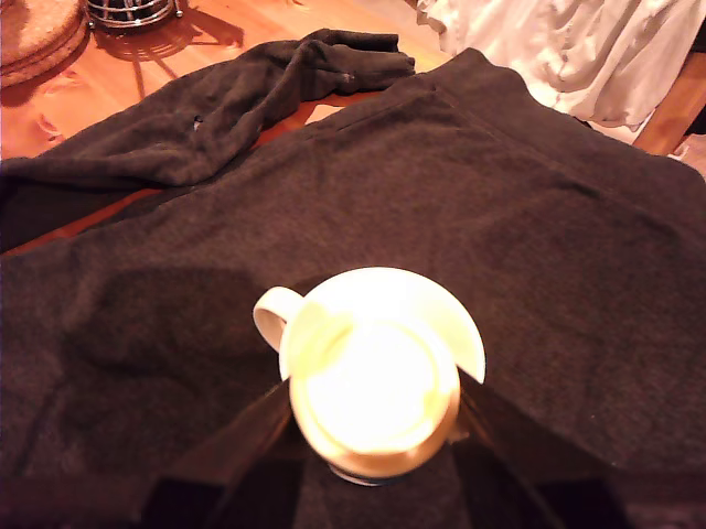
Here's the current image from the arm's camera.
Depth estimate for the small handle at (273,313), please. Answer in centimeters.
Approximately 23 cm
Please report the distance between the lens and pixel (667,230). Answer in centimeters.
Approximately 33 cm
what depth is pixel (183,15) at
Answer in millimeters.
Approximately 498 mm
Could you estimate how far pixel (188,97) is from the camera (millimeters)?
Approximately 402 mm
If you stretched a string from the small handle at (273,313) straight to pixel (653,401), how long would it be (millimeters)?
Approximately 206 mm
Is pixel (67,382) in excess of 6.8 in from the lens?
Yep
